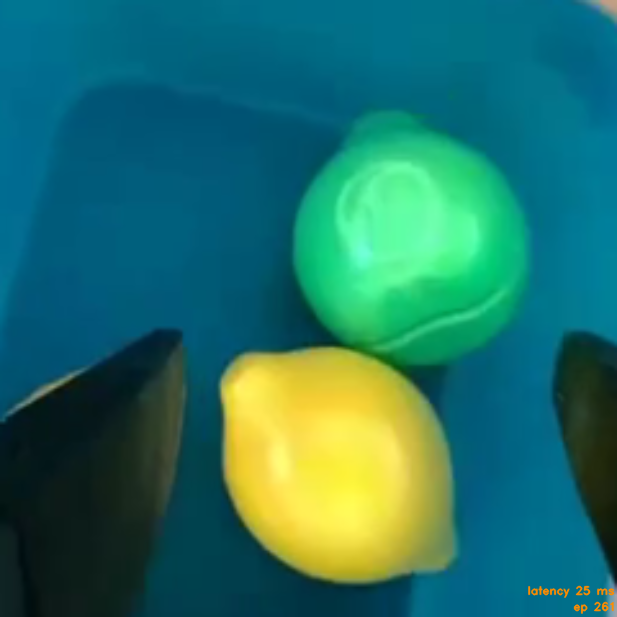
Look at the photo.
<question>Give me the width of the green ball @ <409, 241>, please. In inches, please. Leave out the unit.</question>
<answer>1.9</answer>
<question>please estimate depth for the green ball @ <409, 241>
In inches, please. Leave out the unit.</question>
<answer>5.8</answer>
